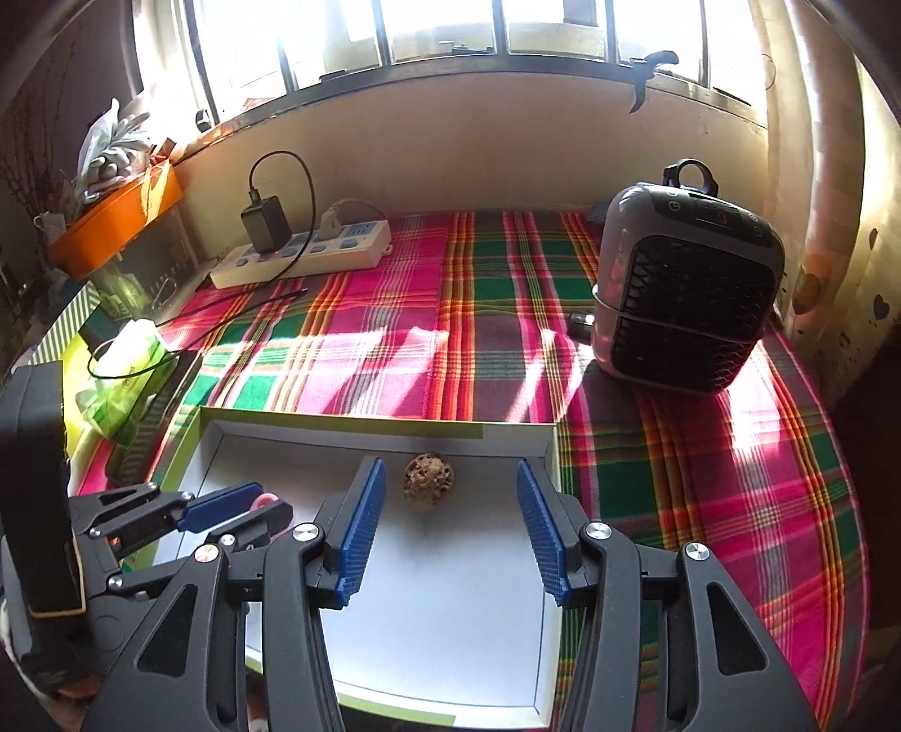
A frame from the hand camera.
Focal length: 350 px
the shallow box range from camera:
5.4 inches.
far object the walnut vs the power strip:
The power strip.
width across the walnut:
1.1 inches.
